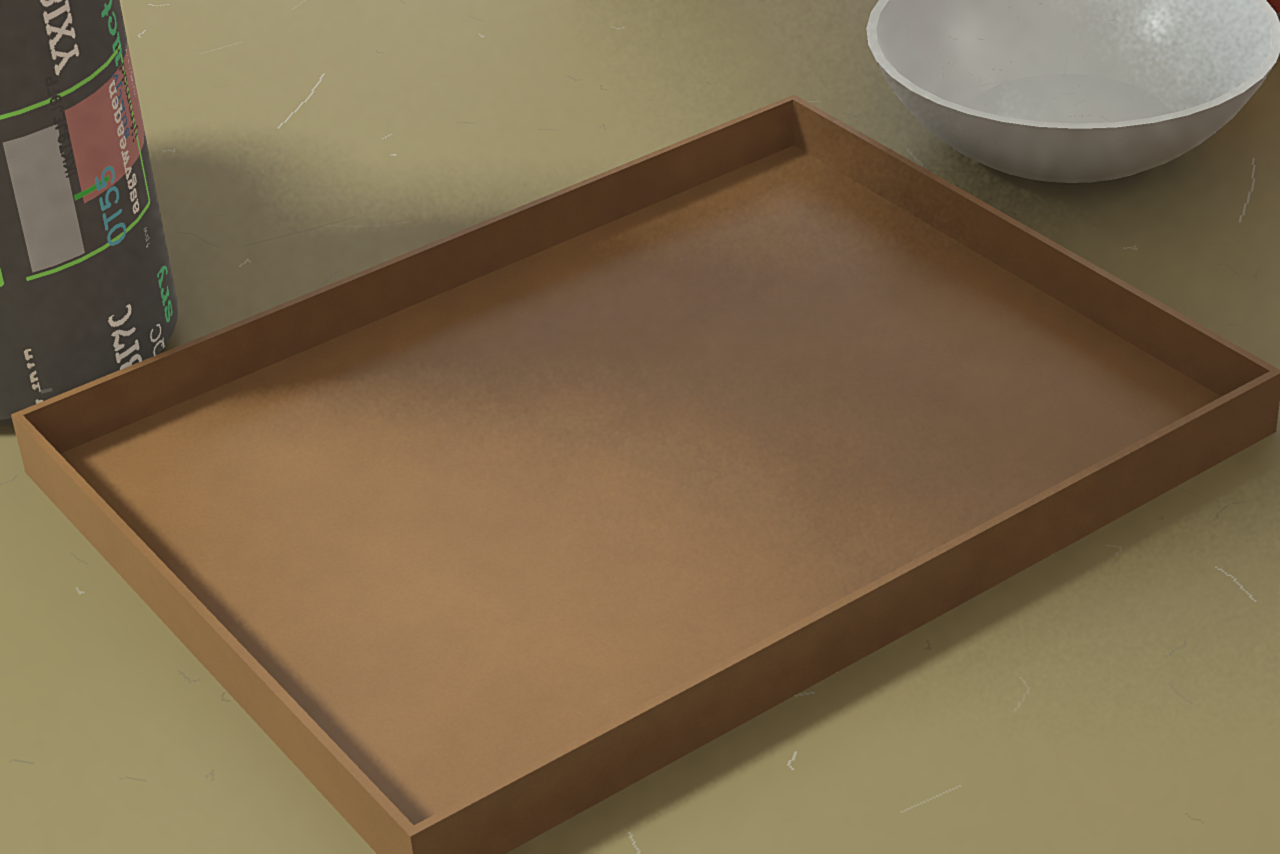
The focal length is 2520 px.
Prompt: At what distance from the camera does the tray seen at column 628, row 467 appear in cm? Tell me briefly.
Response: Estimated at 65.6 cm.

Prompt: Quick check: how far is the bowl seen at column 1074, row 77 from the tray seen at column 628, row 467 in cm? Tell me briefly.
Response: About 24.6 cm, straight-line.

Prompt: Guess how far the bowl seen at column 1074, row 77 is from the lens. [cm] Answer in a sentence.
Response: The depth is 81.3 cm.

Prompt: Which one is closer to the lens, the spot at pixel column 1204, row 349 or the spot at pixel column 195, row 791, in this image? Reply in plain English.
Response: The spot at pixel column 195, row 791, by the look of it.

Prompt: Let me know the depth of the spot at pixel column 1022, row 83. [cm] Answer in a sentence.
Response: I'd say 81.2 cm.

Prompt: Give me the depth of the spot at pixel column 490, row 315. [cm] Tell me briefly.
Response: Close to 71.9 cm.

